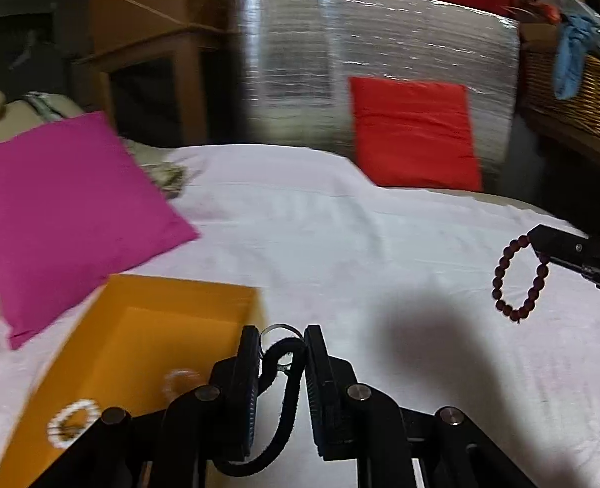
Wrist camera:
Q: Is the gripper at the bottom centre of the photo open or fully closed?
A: It is partly open, with a gap between its two fingers.
Q: I'd like the distance from the camera to the magenta cushion located at [54, 213]. Use m.
A: 0.363m
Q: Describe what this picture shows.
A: Black gripper fingers with a dark loop between them are in front of a white-covered surface, with an orange box, a magenta cushion, a red cushion and a beaded bracelet hanging from a second black tip.
Q: Tell me which of the open orange box located at [118, 363] and the silver foil panel located at [328, 64] is more distant from the lens.
A: the silver foil panel
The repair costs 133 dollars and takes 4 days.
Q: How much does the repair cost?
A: The repair costs 133 dollars.
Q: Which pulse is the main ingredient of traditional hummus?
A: Chickpeas
Q: What's the range from the camera to the red cushion located at [415, 133]? Use m.
A: 0.833m
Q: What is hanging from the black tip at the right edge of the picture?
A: A dark red beaded bracelet
